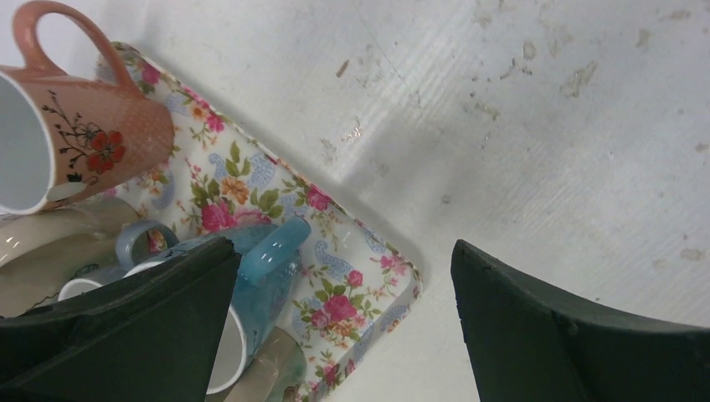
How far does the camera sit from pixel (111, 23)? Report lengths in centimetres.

Its depth is about 27.6 cm.

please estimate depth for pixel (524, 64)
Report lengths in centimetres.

Roughly 20.8 cm from the viewpoint.

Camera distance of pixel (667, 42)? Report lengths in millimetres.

It's roughly 187 mm from the lens.

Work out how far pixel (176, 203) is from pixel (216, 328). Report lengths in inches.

About 8.1 in, straight-line.

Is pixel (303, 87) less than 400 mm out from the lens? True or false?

True

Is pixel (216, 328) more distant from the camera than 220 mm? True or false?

False

